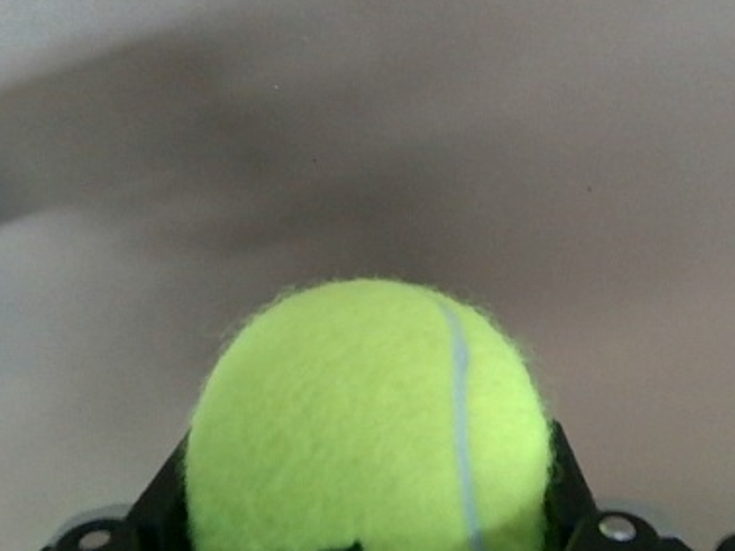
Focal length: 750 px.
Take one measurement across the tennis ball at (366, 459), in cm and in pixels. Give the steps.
True size ≈ 5.8 cm
Endpoints: (187, 459), (549, 459)
Size in pixels = 549 - 187 = 362 px
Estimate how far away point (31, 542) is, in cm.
62.7
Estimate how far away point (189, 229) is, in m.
0.460
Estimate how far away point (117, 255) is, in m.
0.476
